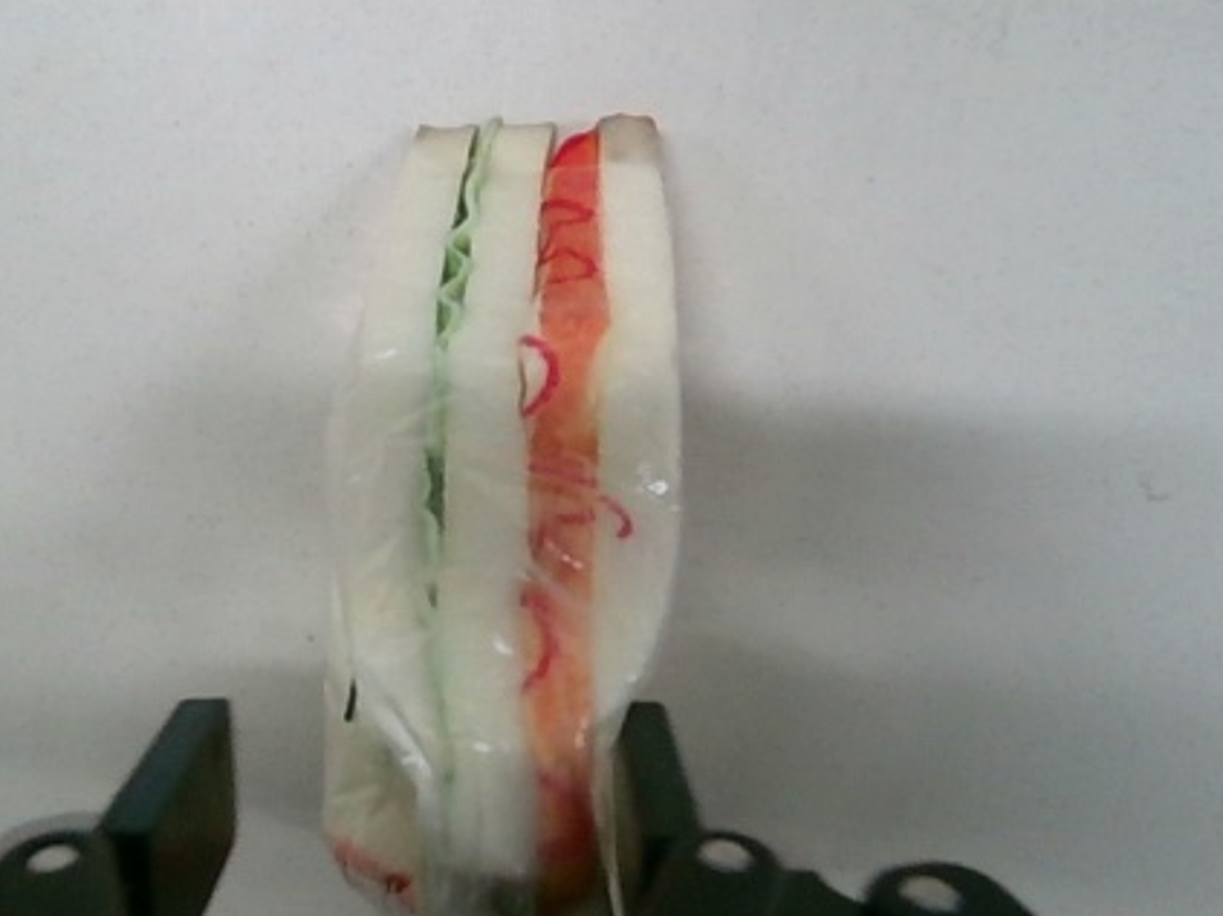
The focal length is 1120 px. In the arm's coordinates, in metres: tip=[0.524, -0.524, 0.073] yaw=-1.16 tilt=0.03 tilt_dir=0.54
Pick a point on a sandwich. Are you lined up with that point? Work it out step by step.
Sandwich: pixel (504, 521)
Spot straight below the gripper: (427, 749)
Gap right in the image: about 0.012 m
Gap up in the image: about 0.036 m
Image right, in the arm's axes = (cos(yaw), sin(yaw)) = (cos(-1.16), sin(-1.16)) = (0.399, -0.917)
Image up, in the arm's axes = (-sin(yaw), cos(yaw)) = (0.917, 0.399)
Move = gap right * image right + gap up * image up = 0.012 * (0.399, -0.917) + 0.036 * (0.917, 0.399) = (0.038, 0.003) m
Goal = tip + move = (0.524, -0.524) + (0.038, 0.003) = (0.562, -0.521) m
Length of the move = sqrt(0.038^2 + 0.003^2) = 0.038 m
Lined up (within 0.02 m)? 0.038 >= 0.02, so no
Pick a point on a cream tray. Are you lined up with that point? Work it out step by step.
Cream tray: pixel (13, 119)
Spot straight below the gripper: (427, 749)
Gap right in the image: about -0.084 m
Gap up in the image: about 0.099 m
Image right, in the arm's axes = (cos(yaw), sin(yaw)) = (cos(-1.16), sin(-1.16)) = (0.399, -0.917)
Image up, in the arm's axes = (-sin(yaw), cos(yaw)) = (0.917, 0.399)
Move = gap right * image right + gap up * image up = -0.084 * (0.399, -0.917) + 0.099 * (0.917, 0.399) = (0.057, 0.117) m
Goal = tip + move = (0.524, -0.524) + (0.057, 0.117) = (0.581, -0.407) m
Length of the move = sqrt(0.057^2 + 0.117^2) = 0.130 m
Lined up (within 0.02 m)? 0.130 >= 0.02, so no
